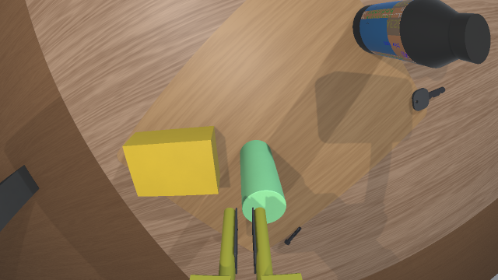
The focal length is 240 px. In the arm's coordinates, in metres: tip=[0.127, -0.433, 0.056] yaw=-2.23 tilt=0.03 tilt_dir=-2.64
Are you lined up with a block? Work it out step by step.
Block: pixel (174, 162)
Where the gripper would land: (240, 142)
Error right in the picture ≈ -0.062 m
Error up in the picture ≈ -0.002 m
Picture right, in the arm's axes = (cos(yaw), sin(yaw)) = (cos(-2.23), sin(-2.23)) = (-0.612, -0.790)
Picture up, in the arm's axes = (-sin(yaw), cos(yaw)) = (0.790, -0.612)
Move = error right * picture right + error up * picture up = -0.062 * (-0.612, -0.790) + (-0.002) * (0.790, -0.612) = (0.036, 0.050) m
New position = tip + move = (0.127, -0.433) + (0.036, 0.050) = (0.163, -0.383) m
Length of the move = sqrt(0.036^2 + 0.050^2) = 0.062 m
Lined up (within 0.02 m)? 0.062 >= 0.02, so no
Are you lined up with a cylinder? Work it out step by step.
Cylinder: pixel (260, 181)
Where the gripper would land: (240, 142)
Error right in the picture ≈ 0.013 m
Error up in the picture ≈ 0.003 m
Picture right, in the arm's axes = (cos(yaw), sin(yaw)) = (cos(-2.23), sin(-2.23)) = (-0.612, -0.790)
Picture up, in the arm's axes = (-sin(yaw), cos(yaw)) = (0.790, -0.612)
Move = error right * picture right + error up * picture up = 0.013 * (-0.612, -0.790) + 0.003 * (0.790, -0.612) = (-0.006, -0.012) m
New position = tip + move = (0.127, -0.433) + (-0.006, -0.012) = (0.121, -0.445) m
Length of the move = sqrt((-0.006)^2 + (-0.012)^2) = 0.013 m
Lined up (within 0.02 m)? 0.013 < 0.02, so yes
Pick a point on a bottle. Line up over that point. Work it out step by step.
Bottle: pixel (422, 33)
Where the gripper would land: (240, 142)
Error right in the picture ≈ 0.112 m
Error up in the picture ≈ 0.117 m
Picture right, in the arm's axes = (cos(yaw), sin(yaw)) = (cos(-2.23), sin(-2.23)) = (-0.612, -0.790)
Picture up, in the arm's axes = (-sin(yaw), cos(yaw)) = (0.790, -0.612)
Move = error right * picture right + error up * picture up = 0.112 * (-0.612, -0.790) + 0.117 * (0.790, -0.612) = (0.024, -0.160) m
New position = tip + move = (0.127, -0.433) + (0.024, -0.160) = (0.151, -0.593) m
Length of the move = sqrt(0.024^2 + (-0.160)^2) = 0.162 m
Already lined up (within 0.02 m)? 0.162 >= 0.02, so no
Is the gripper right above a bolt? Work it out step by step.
Bolt: pixel (293, 235)
Where the gripper would land: (240, 142)
Error right in the picture ≈ 0.066 m
Error up in the picture ≈ -0.134 m
Picture right, in the arm's axes = (cos(yaw), sin(yaw)) = (cos(-2.23), sin(-2.23)) = (-0.612, -0.790)
Picture up, in the arm's axes = (-sin(yaw), cos(yaw)) = (0.790, -0.612)
Move = error right * picture right + error up * picture up = 0.066 * (-0.612, -0.790) + (-0.134) * (0.790, -0.612) = (-0.146, 0.030) m
New position = tip + move = (0.127, -0.433) + (-0.146, 0.030) = (-0.019, -0.403) m
Length of the move = sqrt((-0.146)^2 + 0.030^2) = 0.149 m
Lined up (within 0.02 m)? 0.149 >= 0.02, so no
